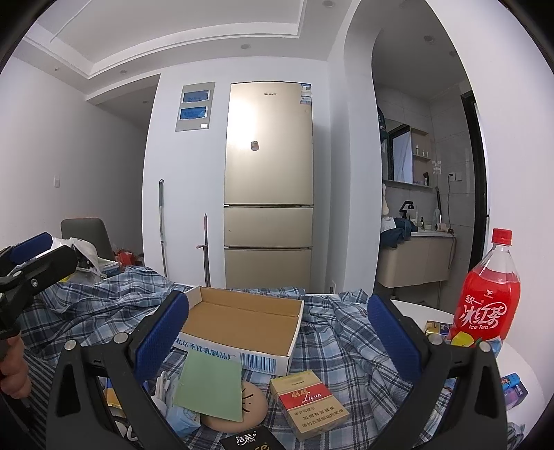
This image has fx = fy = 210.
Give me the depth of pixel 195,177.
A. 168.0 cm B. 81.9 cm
A
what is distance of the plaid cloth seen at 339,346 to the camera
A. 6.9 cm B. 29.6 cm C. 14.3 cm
B
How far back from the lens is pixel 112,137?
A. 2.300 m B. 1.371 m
A
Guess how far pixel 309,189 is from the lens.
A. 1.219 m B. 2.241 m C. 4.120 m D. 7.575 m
A
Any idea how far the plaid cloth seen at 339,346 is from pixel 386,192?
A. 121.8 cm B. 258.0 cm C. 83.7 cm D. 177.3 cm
D
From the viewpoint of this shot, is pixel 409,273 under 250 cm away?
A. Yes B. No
A
